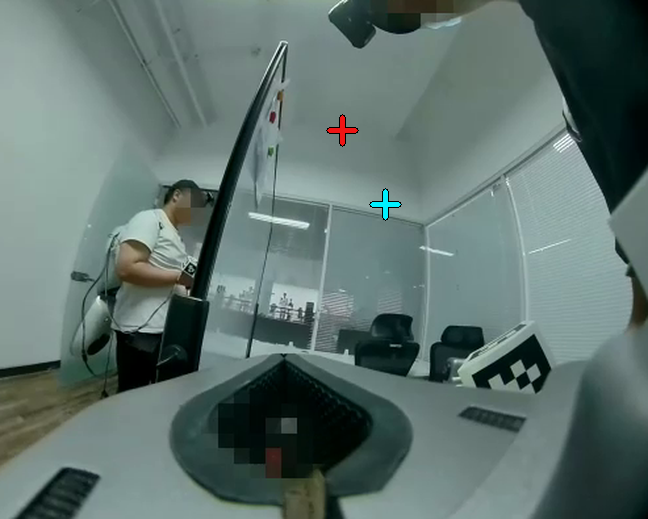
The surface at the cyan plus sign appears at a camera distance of 2.51 meters.
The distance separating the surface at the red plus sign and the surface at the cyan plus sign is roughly 1.33 meters.
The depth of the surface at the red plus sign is 2.71 meters.
